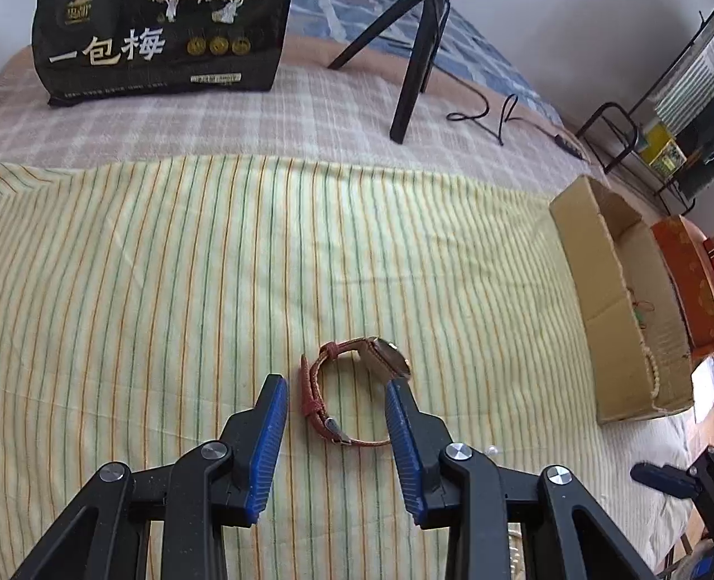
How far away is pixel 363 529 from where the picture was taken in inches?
5.83

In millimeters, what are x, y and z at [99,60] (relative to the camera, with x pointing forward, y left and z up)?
(178, 211, 198)

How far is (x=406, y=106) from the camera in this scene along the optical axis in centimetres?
29.6

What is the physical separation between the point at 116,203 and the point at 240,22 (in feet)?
0.606

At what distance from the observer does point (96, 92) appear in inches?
7.99

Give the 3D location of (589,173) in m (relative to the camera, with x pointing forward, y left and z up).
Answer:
(0.479, -0.412, 0.206)

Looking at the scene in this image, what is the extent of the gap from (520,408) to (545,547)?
0.596ft

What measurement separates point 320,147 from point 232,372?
0.613ft

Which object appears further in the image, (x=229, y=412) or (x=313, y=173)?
(x=313, y=173)

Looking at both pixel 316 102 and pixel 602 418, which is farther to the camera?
pixel 316 102

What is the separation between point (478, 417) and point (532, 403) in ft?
0.179

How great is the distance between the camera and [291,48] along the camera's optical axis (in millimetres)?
337

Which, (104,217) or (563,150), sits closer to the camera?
(104,217)

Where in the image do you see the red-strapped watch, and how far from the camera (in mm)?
(353,388), 182 mm

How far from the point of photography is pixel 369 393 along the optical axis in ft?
0.603

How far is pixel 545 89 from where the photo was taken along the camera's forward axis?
152.1 cm

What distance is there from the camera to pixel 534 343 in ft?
0.803

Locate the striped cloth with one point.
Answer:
(110,282)

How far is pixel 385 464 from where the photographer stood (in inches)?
6.60
